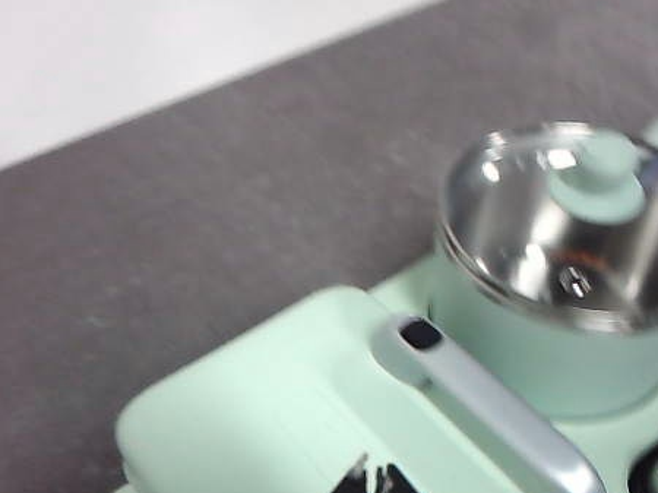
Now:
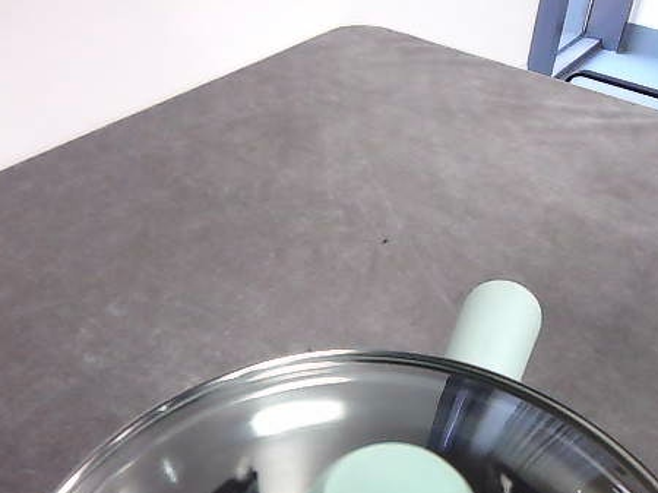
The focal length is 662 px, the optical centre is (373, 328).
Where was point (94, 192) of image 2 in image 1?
[396, 58]
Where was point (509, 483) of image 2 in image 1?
on the gripper
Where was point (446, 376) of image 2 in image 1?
[629, 140]
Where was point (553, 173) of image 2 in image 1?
out of view
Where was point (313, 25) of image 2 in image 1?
out of view
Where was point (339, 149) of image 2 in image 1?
[571, 43]
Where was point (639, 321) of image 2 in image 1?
out of view
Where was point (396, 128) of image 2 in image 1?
[619, 30]
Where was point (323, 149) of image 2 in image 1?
[559, 42]
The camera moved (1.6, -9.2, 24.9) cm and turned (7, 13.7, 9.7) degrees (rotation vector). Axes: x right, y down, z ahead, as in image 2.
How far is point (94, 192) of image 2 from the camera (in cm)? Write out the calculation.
In image 1: (396, 58)
Lens distortion: small
Without the rotation = (396, 58) rotated by (-7, -13.7, -9.7) degrees = (200, 155)
Disparity in x = 200 - 94 = 106 px
Pixels from centre = 200 - 373 = -173 px
Depth = (focal length · move right - pixels from centre · move ahead) / disparity = (662 · 1.6 - (-173) · 24.9) / 106 = (1059.2 - (-4307.7)) / 106 = 5366.9 / 106 = 50.6 cm
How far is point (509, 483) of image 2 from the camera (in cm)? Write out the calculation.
In image 1: it moves with the camera, so can't triangulate
Estimated depth ≈ 10.9 cm
